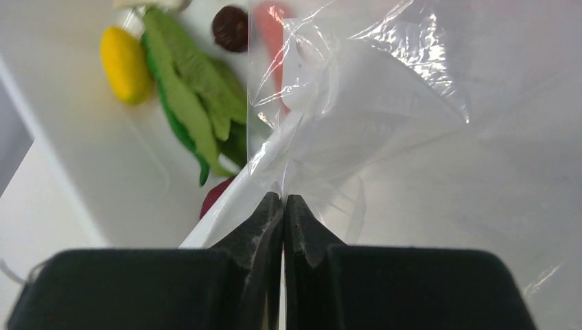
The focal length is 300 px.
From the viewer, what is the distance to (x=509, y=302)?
30 mm

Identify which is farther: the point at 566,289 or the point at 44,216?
the point at 44,216

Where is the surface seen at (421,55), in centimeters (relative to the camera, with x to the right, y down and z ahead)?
(11.5, -9.4, 25.6)

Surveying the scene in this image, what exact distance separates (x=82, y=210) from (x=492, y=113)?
0.366m

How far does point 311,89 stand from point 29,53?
361 millimetres

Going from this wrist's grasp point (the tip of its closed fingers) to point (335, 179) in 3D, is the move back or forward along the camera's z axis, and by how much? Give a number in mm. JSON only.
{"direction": "forward", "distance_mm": 128}

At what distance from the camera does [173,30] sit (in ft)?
1.178

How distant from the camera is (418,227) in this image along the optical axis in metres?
0.266

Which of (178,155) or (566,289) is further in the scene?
(178,155)

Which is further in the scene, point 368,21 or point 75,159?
point 75,159

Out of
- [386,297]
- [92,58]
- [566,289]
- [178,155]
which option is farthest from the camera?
[92,58]

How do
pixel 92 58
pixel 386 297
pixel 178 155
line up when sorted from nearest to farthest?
pixel 386 297 < pixel 178 155 < pixel 92 58

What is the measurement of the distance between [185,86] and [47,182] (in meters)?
0.437

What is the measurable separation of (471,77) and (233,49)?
0.790 ft

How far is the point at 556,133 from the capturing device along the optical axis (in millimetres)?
235

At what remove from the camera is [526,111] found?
9.53 inches

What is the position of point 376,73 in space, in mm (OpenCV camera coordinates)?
(78, -79, 261)

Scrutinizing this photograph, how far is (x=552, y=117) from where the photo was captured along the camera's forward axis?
236 millimetres

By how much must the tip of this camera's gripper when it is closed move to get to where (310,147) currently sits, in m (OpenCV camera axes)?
(0.022, -0.033, 0.117)

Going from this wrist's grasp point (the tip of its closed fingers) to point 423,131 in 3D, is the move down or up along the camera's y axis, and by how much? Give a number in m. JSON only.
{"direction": "up", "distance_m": 0.046}

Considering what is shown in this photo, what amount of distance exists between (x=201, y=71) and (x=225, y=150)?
0.090m

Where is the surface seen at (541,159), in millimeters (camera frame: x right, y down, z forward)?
(206, -4, 239)

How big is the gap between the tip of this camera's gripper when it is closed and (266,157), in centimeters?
7.3

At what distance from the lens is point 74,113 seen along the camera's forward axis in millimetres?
344

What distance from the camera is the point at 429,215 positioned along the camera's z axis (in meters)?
0.265

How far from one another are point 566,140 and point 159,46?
41.2cm

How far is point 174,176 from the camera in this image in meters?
0.375
